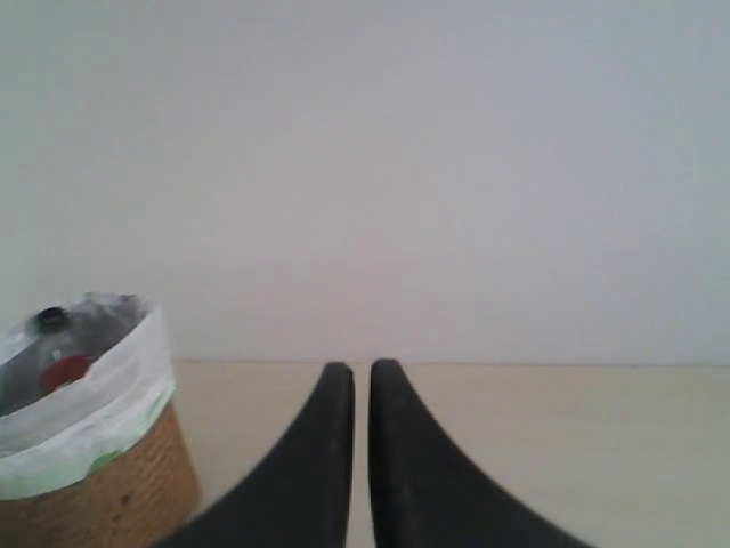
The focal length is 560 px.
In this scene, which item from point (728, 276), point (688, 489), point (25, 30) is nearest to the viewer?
point (688, 489)

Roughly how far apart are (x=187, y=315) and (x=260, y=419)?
0.233m

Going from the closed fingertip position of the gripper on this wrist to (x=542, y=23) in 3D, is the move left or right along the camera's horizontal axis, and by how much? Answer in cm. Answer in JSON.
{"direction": "right", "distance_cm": 19.3}

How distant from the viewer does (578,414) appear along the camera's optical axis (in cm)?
69.4

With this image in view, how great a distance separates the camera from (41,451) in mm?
472

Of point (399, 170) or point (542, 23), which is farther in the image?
point (399, 170)

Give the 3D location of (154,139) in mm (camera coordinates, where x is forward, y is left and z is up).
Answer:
(793, 293, 156)

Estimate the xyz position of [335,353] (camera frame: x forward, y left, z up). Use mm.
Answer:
(880, 43, -160)

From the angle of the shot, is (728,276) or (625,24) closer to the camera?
(625,24)

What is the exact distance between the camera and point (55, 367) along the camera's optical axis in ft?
1.928

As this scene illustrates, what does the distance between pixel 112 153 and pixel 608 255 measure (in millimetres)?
694

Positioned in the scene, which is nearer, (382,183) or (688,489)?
(688,489)

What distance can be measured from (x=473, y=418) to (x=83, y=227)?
660 millimetres

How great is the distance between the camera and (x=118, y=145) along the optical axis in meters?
0.812

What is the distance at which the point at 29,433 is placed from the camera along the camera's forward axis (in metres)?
0.462

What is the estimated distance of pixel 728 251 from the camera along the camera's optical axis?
2.183ft

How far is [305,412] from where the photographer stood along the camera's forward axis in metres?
0.094

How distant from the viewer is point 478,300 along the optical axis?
2.548ft

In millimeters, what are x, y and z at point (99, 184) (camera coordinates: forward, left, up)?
(852, 396, 101)

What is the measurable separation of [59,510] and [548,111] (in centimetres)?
63.4

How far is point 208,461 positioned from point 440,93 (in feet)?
1.802

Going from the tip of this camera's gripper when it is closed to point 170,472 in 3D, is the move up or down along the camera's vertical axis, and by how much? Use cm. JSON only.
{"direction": "down", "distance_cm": 20.0}

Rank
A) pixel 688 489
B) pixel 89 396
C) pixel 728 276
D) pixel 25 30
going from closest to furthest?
1. pixel 89 396
2. pixel 688 489
3. pixel 728 276
4. pixel 25 30

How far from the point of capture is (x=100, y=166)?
836mm

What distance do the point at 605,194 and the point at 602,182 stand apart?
0.016m

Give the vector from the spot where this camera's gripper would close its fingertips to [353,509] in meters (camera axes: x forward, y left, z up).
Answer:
(0.495, 0.011, -0.249)

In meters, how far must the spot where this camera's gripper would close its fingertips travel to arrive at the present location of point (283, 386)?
0.776
